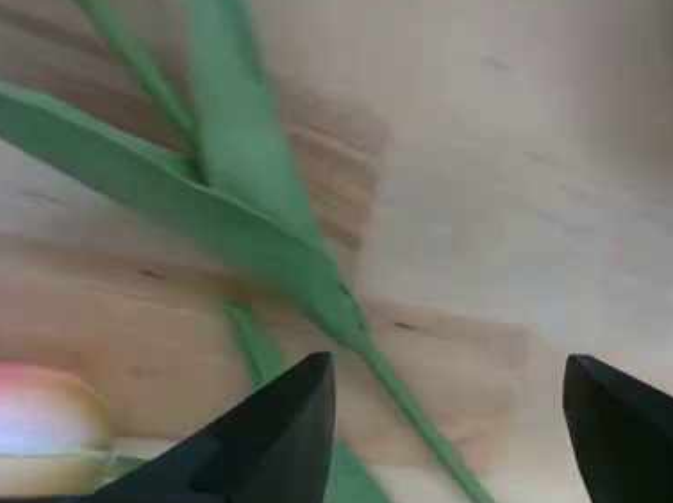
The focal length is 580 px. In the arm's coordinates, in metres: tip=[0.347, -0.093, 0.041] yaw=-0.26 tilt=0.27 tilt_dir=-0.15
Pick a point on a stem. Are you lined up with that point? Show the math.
Stem: pixel (368, 352)
Going straight down, the gripper lands at: (387, 292)
Offset right in the image ≈ -0.005 m
Offset up in the image ≈ -0.016 m
Image right, in the arm's axes = (cos(yaw), sin(yaw)) = (cos(-0.26), sin(-0.26)) = (0.966, -0.257)
Image up, in the arm's axes = (-sin(yaw), cos(yaw)) = (0.257, 0.966)
Move = offset right · image right + offset up · image up = -0.005 · (0.966, -0.257) + (-0.016) · (0.257, 0.966) = (-0.009, -0.014) m
New position = tip + move = (0.347, -0.093) + (-0.009, -0.014) = (0.338, -0.107) m
Distance to move = √((-0.009)² + (-0.014)²) = 0.017 m
Lined up (within 0.02 m)? 0.017 < 0.02, so yes
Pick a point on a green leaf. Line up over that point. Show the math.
Green leaf: pixel (245, 148)
Going straight down, the gripper lands at: (387, 292)
Offset right in the image ≈ -0.033 m
Offset up in the image ≈ 0.040 m
Image right, in the arm's axes = (cos(yaw), sin(yaw)) = (cos(-0.26), sin(-0.26)) = (0.966, -0.257)
Image up, in the arm's axes = (-sin(yaw), cos(yaw)) = (0.257, 0.966)
Move = offset right · image right + offset up · image up = -0.033 · (0.966, -0.257) + 0.040 · (0.257, 0.966) = (-0.022, 0.047) m
New position = tip + move = (0.347, -0.093) + (-0.022, 0.047) = (0.325, -0.046) m
Distance to move = √((-0.022)² + 0.047²) = 0.052 m
Lined up already (within 0.02 m)? 0.052 ≥ 0.02, so no
